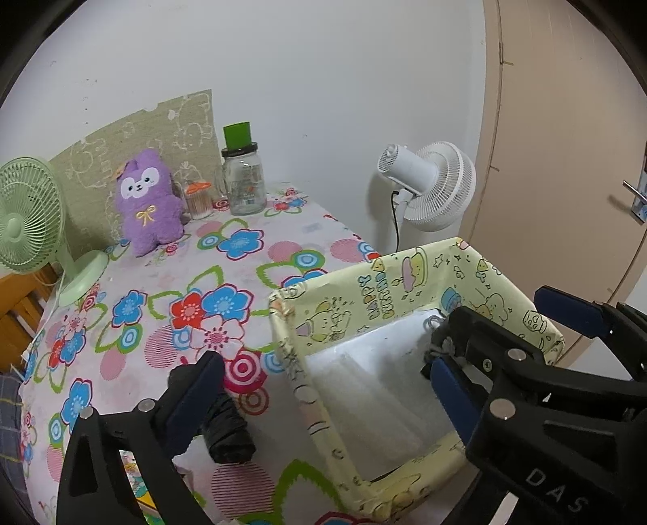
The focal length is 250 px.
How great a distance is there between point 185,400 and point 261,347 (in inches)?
7.29

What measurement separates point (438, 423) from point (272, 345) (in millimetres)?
184

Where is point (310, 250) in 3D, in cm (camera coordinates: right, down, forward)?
(-2.4, -4.9, 38.2)

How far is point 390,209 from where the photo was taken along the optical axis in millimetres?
889

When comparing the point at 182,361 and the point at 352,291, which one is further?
the point at 182,361

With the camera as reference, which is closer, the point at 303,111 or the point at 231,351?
the point at 231,351

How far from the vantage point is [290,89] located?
46.8cm

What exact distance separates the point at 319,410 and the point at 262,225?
1.291ft

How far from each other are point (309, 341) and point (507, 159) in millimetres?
1095

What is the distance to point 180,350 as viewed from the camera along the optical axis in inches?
9.76

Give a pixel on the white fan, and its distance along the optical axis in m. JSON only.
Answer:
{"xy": [429, 186], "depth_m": 0.619}

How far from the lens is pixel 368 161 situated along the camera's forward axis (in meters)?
0.712

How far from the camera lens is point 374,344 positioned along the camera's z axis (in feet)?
0.802

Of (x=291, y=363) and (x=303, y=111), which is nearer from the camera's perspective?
(x=291, y=363)

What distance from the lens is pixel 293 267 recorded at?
352 millimetres

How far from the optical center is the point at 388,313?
9.36 inches

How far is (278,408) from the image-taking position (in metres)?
0.205

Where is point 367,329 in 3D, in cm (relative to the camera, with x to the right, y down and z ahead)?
(4.0, 4.6, 23.9)

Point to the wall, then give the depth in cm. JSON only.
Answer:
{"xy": [324, 81], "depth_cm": 48.6}
